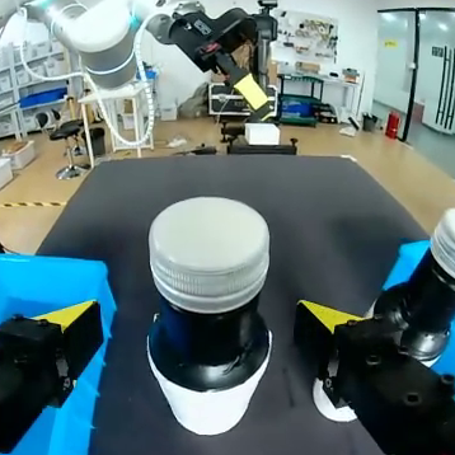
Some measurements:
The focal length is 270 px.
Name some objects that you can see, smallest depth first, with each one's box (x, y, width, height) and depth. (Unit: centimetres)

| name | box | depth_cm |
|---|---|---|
| black stool | [50, 119, 38, 60] | 207.9 |
| white storage box | [3, 140, 33, 30] | 236.5 |
| white storage box | [245, 123, 36, 22] | 237.8 |
| blue plastic bin | [19, 86, 48, 23] | 314.2 |
| red fire extinguisher | [385, 112, 15, 27] | 330.4 |
| white storage box | [160, 105, 18, 16] | 376.6 |

